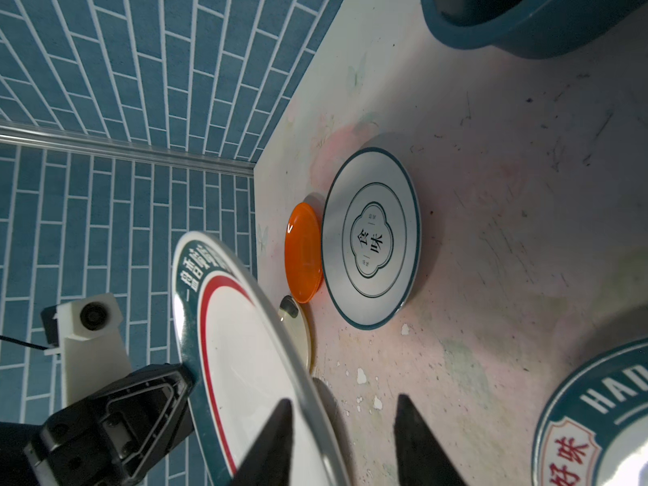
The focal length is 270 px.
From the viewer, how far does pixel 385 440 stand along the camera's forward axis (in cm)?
27.7

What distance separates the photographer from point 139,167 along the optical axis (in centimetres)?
74.5

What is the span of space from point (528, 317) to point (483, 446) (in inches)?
3.79

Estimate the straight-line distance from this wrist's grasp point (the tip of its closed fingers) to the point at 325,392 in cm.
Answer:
34.5

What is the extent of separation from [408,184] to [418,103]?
7.1 centimetres

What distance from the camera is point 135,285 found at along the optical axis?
0.692 meters

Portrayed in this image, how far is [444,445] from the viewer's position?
0.213m

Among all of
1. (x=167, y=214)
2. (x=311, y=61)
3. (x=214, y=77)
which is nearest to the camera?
(x=311, y=61)

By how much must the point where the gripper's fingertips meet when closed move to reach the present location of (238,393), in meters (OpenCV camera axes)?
(-0.054, 0.029, 0.068)

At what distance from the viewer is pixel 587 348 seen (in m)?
0.138

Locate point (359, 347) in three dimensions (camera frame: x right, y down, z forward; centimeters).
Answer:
(4.5, 11.9, 32.4)

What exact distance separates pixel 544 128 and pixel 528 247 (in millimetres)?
67

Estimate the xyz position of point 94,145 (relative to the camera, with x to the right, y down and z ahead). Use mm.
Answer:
(-544, -217, 697)

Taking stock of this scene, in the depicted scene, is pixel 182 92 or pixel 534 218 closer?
pixel 534 218

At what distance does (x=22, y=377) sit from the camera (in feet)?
1.891

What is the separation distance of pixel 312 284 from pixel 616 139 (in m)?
0.352

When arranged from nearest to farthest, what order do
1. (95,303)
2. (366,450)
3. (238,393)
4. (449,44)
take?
(449,44) → (238,393) → (95,303) → (366,450)

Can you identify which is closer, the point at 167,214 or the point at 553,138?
the point at 553,138

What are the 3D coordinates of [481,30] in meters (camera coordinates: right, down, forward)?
(0.071, -0.089, 0.122)

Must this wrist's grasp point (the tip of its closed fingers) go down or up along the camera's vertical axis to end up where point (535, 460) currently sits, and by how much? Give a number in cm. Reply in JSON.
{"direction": "down", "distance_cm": 6.2}

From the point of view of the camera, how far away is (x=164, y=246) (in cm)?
73.6

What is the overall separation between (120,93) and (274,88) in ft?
0.968

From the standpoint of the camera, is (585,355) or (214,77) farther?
(214,77)

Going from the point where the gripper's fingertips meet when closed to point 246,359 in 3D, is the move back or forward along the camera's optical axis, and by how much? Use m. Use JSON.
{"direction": "forward", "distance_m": 0.054}

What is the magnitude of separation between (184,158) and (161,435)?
2.421 ft

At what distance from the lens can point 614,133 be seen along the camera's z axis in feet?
0.433

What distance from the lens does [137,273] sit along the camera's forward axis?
0.698m
